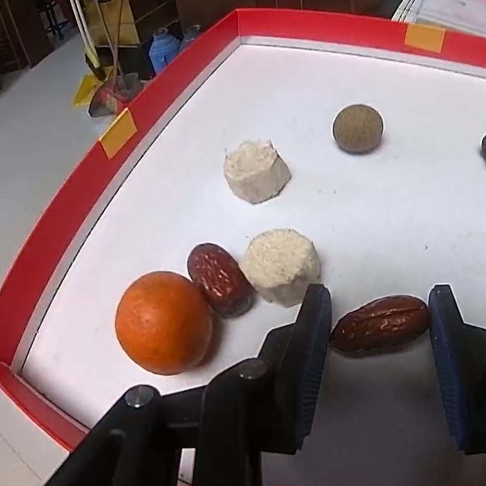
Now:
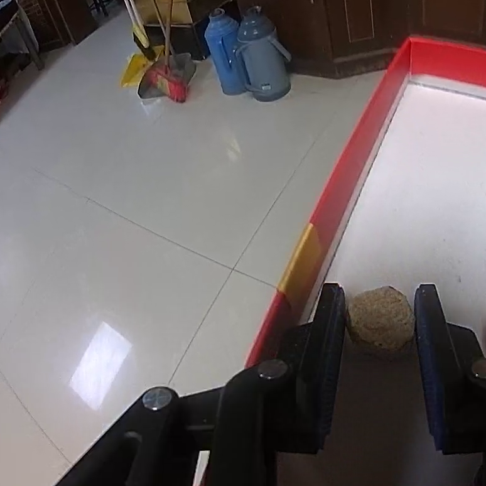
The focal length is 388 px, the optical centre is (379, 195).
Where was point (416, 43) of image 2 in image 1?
[242, 12]
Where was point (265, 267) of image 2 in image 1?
hidden
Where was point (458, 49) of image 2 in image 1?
[270, 12]
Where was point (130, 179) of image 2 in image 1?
hidden
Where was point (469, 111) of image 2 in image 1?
[278, 56]
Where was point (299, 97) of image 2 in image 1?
hidden
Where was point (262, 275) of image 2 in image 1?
hidden
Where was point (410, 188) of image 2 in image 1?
[214, 102]
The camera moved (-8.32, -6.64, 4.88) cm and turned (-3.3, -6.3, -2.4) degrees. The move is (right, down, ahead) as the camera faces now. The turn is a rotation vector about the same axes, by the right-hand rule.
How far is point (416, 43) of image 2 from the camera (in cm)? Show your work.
Same point in image 1: (242, 12)
Lens distortion: too large to triangulate
Depth: about 18.7 cm
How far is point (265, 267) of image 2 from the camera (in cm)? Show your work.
Same point in image 1: hidden, so can't triangulate
Depth: about 102.7 cm
